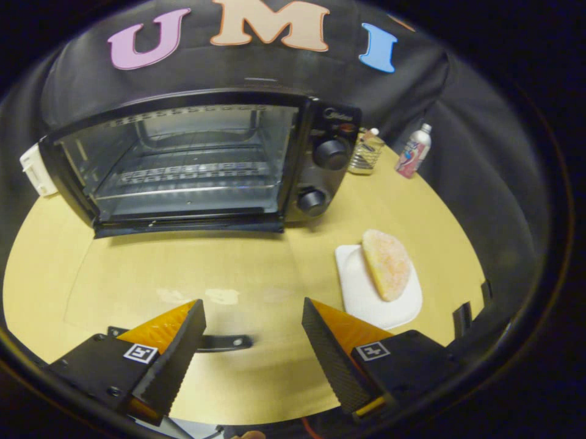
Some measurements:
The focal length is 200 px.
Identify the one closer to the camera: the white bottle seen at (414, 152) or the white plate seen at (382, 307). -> The white plate.
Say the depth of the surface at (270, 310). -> 8.1 inches.
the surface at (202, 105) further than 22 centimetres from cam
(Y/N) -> N.
